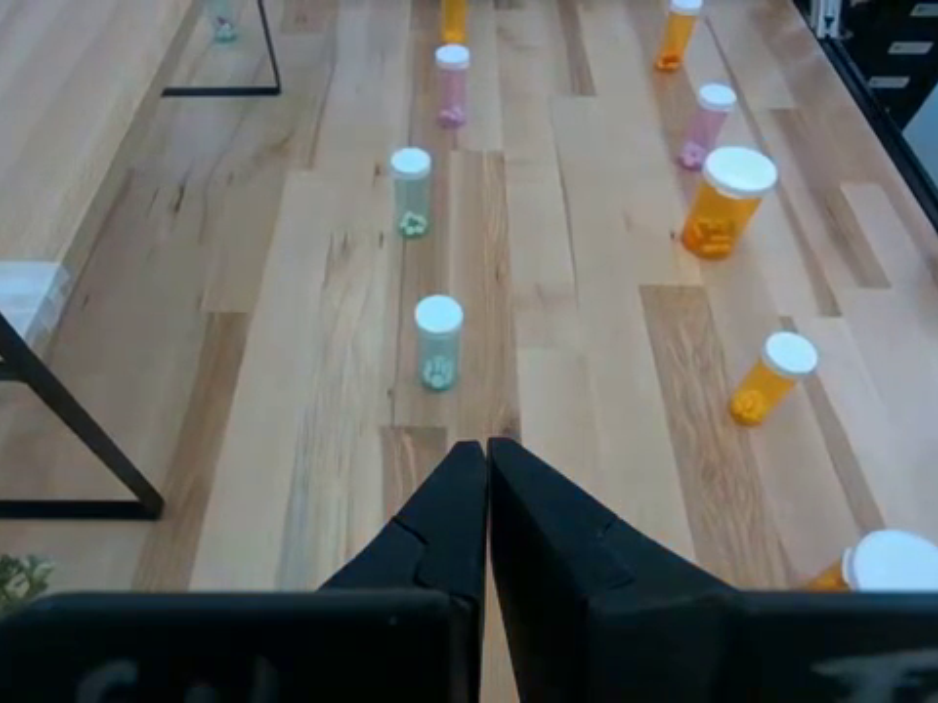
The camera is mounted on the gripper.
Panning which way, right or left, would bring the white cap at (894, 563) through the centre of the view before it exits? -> right
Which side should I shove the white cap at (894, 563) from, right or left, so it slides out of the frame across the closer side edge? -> left
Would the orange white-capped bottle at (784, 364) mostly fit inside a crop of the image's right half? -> yes
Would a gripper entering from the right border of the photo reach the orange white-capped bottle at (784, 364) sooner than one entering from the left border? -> yes
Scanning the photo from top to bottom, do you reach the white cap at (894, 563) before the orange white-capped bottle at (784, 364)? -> no
